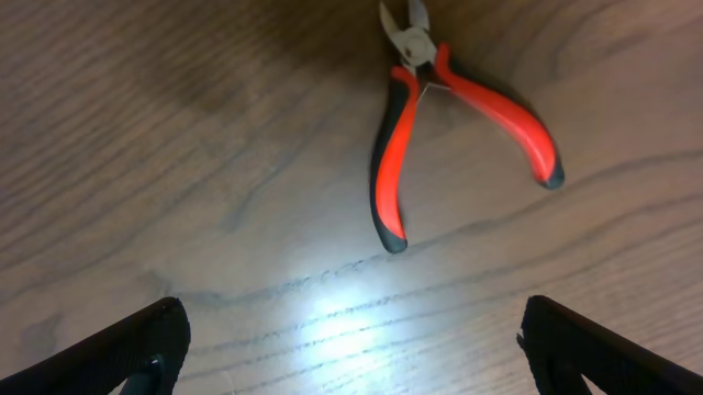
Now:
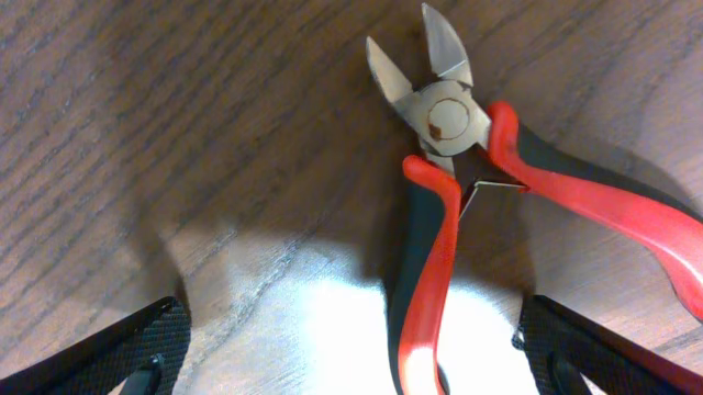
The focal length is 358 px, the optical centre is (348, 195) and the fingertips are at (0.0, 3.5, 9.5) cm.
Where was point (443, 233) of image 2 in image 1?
[407, 105]
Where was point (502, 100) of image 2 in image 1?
[445, 45]
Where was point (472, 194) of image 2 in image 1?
[425, 89]
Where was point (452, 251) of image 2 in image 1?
[411, 118]
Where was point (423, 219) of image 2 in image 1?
[397, 101]
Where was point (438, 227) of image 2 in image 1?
[405, 103]
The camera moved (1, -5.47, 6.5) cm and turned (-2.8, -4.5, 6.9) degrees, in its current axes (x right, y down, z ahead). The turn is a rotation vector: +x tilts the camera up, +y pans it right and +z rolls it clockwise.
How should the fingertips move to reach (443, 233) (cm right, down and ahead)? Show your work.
In image 1: (407, 105)
Lens distortion: small
Without the rotation = (407, 105) rotated by (2.8, 4.5, -6.9) degrees = (425, 76)
Disparity in y = 76 - 233 = -157 px
Pixels from centre = 76 - 195 = -119 px
Depth = (focal length * move down - pixels from centre * move ahead) / disparity = (358 * (-5.47) - (-119) * 6.5) / (-157) = (-1958.26 - (-773.5)) / (-157) = -1184.76 / (-157) = 7.5 cm
Right of the camera = (x - centre x) * depth / focal length = (443 - 348) * 7.5 / 358 = 2.0 cm
Down from the camera = (y - centre y) * depth / focal length = (233 - 195) * 7.5 / 358 = 0.8 cm
From the fingertips = (right, down, depth) - fingertips = (2.0, 0.8, 7.5) - (0.0, 3.5, 9.5) = (2.0, -2.7, -2.0) cm
Between the fingers? no
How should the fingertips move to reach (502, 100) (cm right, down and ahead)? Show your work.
In image 1: (445, 45)
Lens distortion: small
Without the rotation = (445, 45) rotated by (2.8, 4.5, -6.9) degrees = (458, 7)
Disparity in y = 7 - 100 = -93 px
Pixels from centre = 7 - 195 = -188 px
Depth = (focal length * move down - pixels from centre * move ahead) / disparity = (358 * (-5.47) - (-188) * 6.5) / (-93) = (-1958.26 - (-1222)) / (-93) = -736.26 / (-93) = 7.9 cm
Right of the camera = (x - centre x) * depth / focal length = (502 - 348) * 7.9 / 358 = 3.4 cm
Down from the camera = (y - centre y) * depth / focal length = (100 - 195) * 7.9 / 358 = -2.1 cm
From the fingertips = (right, down, depth) - fingertips = (3.4, -2.1, 7.9) - (0.0, 3.5, 9.5) = (3.4, -5.6, -1.6) cm
Between the fingers? no
